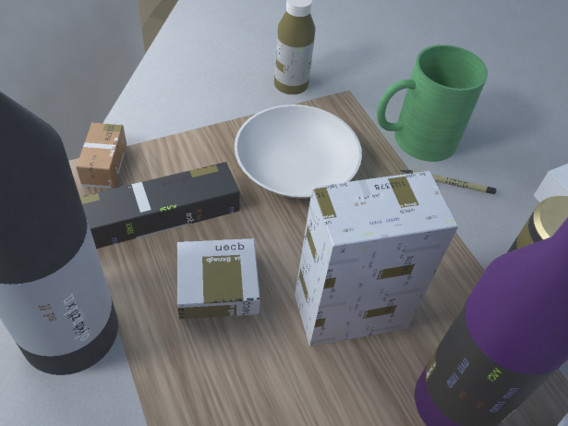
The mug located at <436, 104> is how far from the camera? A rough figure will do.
approximately 66 cm

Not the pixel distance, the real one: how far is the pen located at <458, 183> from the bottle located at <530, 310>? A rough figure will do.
approximately 35 cm

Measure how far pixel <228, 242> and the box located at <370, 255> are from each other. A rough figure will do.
approximately 19 cm

